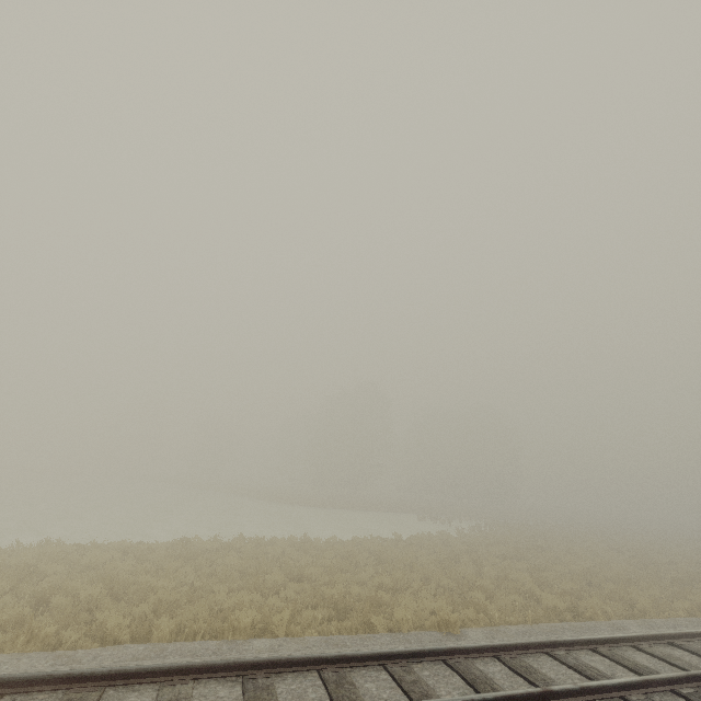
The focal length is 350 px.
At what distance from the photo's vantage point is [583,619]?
10867 millimetres

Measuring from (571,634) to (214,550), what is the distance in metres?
13.4

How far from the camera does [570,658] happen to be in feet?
23.2

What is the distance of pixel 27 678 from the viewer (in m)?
4.90

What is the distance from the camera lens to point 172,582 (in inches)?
401

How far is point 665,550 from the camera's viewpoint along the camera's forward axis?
24766mm

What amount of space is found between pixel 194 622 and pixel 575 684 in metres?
7.96

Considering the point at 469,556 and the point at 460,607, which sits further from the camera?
the point at 469,556

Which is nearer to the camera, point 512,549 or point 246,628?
point 246,628

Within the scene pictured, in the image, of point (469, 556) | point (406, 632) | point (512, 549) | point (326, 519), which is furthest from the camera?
point (326, 519)

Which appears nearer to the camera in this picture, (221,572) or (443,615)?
(443,615)

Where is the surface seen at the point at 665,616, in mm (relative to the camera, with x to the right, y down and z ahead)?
(9553, 8058, 10633)

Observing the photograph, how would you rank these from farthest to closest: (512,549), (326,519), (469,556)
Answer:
1. (326,519)
2. (512,549)
3. (469,556)

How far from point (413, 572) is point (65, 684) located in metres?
11.9

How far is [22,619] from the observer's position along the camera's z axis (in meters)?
7.97

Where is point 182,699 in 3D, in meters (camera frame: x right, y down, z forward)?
(-2.38, 4.93, 4.96)

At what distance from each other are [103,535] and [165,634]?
56.2ft
